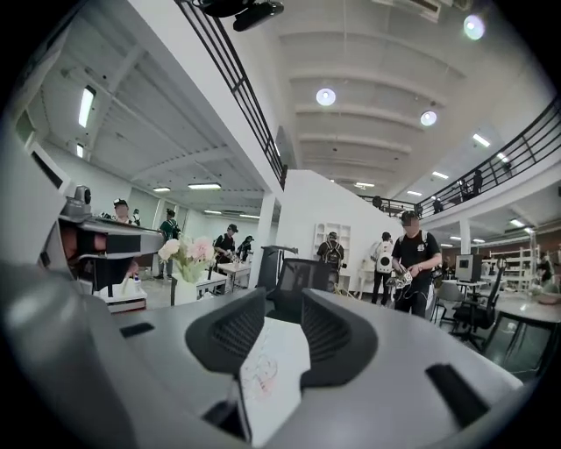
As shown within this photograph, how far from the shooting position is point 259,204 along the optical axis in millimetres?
5638

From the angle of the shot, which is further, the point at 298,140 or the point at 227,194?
the point at 298,140

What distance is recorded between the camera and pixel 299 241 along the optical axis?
400.4 centimetres

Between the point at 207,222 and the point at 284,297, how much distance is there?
754.0cm

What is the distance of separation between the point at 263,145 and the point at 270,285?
3264 millimetres

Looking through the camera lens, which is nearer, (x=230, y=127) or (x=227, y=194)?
(x=230, y=127)

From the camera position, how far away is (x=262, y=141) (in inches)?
114.12

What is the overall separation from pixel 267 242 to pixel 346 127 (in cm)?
615.9

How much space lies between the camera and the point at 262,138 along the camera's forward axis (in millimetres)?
2860

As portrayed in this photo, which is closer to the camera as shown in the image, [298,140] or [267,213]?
[267,213]

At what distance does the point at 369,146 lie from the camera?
18.128 feet

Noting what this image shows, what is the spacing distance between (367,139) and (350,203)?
13.904ft

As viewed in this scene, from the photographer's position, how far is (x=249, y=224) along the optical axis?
6.837 meters

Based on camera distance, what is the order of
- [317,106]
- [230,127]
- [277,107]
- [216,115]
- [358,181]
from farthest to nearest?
[358,181]
[317,106]
[277,107]
[230,127]
[216,115]

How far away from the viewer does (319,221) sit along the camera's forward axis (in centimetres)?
398.8

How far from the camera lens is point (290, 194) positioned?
445.3 cm

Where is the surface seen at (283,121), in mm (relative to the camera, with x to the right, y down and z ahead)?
(30, -3549, 3935)

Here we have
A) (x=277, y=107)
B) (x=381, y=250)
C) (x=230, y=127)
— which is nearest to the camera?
(x=230, y=127)

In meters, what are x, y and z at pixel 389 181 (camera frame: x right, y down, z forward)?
(7.451, -2.973, 7.542)

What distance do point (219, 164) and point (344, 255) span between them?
410.9cm

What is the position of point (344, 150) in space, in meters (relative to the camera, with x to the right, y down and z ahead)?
(3.312, -3.962, 6.262)

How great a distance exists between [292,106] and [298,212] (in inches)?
169.74

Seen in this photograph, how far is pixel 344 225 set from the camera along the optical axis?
374.7 cm
